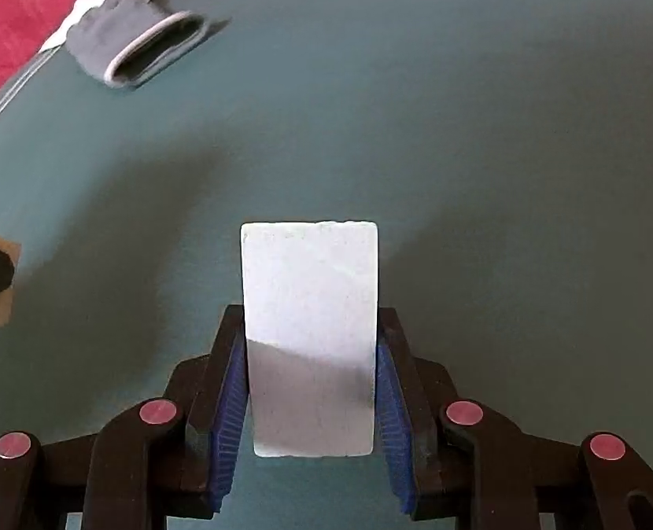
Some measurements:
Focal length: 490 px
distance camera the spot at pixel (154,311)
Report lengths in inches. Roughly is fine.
8 inches.
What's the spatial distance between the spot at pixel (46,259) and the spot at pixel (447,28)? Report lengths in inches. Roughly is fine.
10 inches.
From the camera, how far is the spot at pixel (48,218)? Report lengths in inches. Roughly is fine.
10 inches.
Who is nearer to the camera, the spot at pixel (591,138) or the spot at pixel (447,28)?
The spot at pixel (591,138).
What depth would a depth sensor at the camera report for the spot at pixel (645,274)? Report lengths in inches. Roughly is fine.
6 inches.
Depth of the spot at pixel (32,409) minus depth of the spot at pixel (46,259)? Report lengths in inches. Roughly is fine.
-2 inches.
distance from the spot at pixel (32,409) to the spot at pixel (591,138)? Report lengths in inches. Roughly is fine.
11 inches.
